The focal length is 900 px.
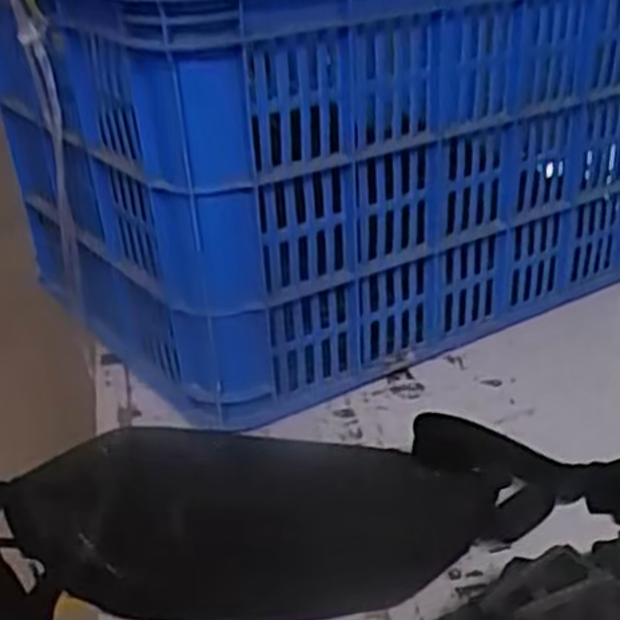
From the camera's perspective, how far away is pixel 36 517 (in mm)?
524

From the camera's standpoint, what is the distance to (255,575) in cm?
52.7

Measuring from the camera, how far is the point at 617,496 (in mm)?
579

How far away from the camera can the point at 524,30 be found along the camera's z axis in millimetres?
710

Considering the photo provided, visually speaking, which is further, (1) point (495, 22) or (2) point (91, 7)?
(1) point (495, 22)

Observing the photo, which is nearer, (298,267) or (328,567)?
(328,567)

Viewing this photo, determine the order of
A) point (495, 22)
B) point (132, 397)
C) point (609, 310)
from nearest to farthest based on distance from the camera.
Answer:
1. point (495, 22)
2. point (132, 397)
3. point (609, 310)

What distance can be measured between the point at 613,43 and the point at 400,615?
20.32 inches

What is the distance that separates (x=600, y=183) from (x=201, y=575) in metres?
0.528

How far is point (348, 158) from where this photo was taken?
66.3 cm

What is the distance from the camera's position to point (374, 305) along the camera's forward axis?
735 mm

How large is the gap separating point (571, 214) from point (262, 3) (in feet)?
1.237

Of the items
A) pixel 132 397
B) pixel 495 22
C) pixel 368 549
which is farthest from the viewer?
pixel 132 397

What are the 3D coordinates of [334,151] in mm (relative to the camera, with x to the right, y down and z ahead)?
(18, -109, 656)

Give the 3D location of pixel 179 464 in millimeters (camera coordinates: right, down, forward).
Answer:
(-78, 93, 543)

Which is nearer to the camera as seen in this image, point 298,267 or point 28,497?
point 28,497

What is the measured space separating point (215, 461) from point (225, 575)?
68mm

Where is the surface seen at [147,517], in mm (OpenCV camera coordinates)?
(-95, 121, 524)

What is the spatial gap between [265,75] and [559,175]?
1.042 feet

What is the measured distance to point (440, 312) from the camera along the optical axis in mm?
789

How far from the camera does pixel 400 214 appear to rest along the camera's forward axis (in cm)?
72.1

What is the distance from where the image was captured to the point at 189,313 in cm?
69.2

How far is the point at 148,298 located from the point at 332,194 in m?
0.177
